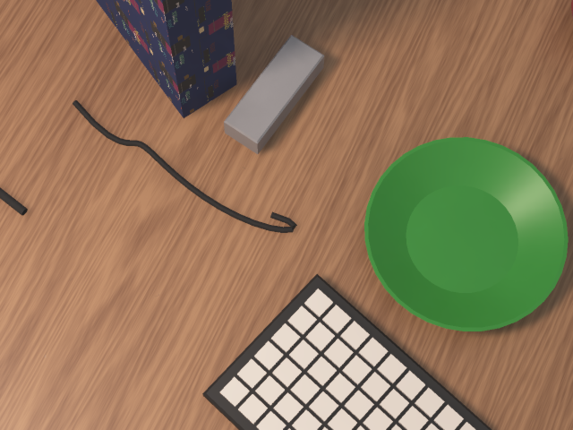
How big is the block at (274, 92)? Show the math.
Actual span ≈ 10.0 cm
Endpoints: (238, 141), (310, 46)
Apparent span = sqrt((310 - 238)^2 + (141 - 46)^2) = 119 px
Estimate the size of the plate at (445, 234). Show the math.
Actual span ≈ 16.1 cm
Endpoints: (364, 234), (567, 234)
Apparent span = 567 - 364 = 203 px
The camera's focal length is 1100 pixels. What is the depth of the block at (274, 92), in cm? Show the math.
Distance = focal length * actual span / apparent span = 1100 * 10.0 / 119 = 92.4 cm
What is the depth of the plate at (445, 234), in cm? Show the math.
Distance = focal length * actual span / apparent span = 1100 * 16.1 / 203 = 87.2 cm
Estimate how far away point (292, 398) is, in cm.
83.8
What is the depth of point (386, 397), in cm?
83.9
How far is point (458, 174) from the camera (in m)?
0.91
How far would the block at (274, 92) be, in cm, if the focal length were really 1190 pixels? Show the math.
Distance = focal length * actual span / apparent span = 1190 * 10.0 / 119 = 100.0 cm
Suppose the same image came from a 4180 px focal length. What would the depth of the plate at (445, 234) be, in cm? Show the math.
Distance = focal length * actual span / apparent span = 4180 * 16.1 / 203 = 331.5 cm
